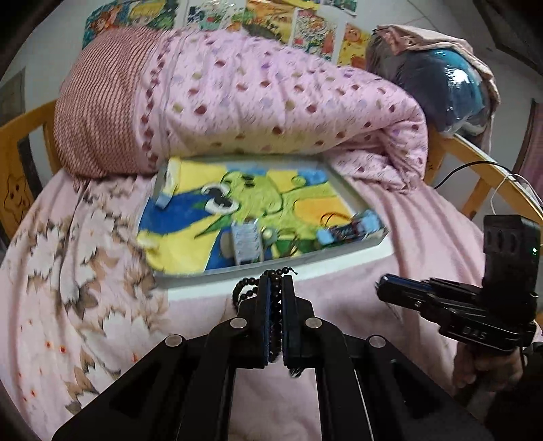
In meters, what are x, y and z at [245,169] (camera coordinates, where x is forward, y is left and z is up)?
(0.406, 0.055, 0.119)

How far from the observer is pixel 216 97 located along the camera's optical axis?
28.5 centimetres

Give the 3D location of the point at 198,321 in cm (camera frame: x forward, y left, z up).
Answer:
(19.2, 7.7, -9.6)

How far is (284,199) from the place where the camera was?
367mm

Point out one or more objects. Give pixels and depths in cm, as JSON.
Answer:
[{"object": "bed", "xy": [277, 401], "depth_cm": 14.0}, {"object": "tray", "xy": [352, 195], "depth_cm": 38.1}]

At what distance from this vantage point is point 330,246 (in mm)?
279

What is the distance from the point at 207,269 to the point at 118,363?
0.155 meters

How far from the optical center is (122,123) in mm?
256

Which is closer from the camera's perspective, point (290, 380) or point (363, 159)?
point (290, 380)

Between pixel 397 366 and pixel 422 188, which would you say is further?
pixel 422 188

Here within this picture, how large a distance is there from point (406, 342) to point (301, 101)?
0.403m

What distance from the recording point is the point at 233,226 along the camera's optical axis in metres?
0.220

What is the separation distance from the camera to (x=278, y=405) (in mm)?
137

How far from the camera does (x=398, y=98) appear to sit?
0.328 m

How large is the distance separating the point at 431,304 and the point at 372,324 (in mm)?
122

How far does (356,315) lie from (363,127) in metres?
0.353

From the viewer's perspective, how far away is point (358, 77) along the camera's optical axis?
0.340m

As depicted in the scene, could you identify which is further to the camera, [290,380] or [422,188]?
[422,188]
